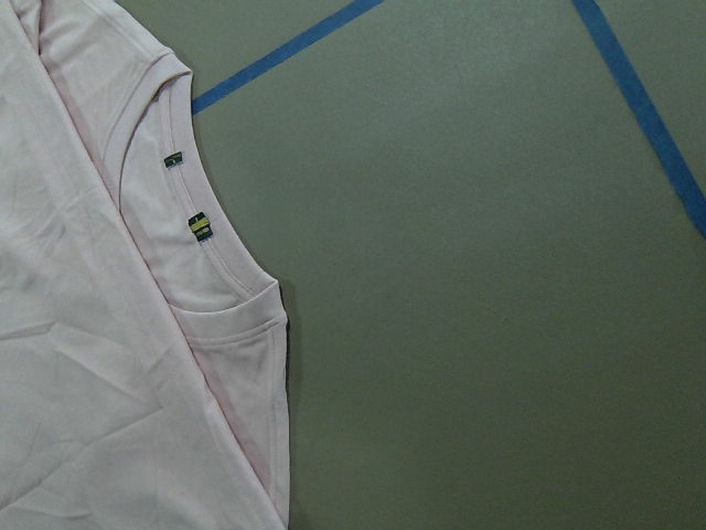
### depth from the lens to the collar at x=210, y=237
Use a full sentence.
The camera depth at the collar at x=210, y=237 is 31.5 cm.

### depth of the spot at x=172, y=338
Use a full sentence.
The camera depth at the spot at x=172, y=338 is 31.1 cm.

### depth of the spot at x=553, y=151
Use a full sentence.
The camera depth at the spot at x=553, y=151 is 26.0 cm.

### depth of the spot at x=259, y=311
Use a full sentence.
The camera depth at the spot at x=259, y=311 is 29.8 cm.

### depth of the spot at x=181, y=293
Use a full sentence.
The camera depth at the spot at x=181, y=293 is 31.9 cm.

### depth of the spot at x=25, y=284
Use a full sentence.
The camera depth at the spot at x=25, y=284 is 35.5 cm.

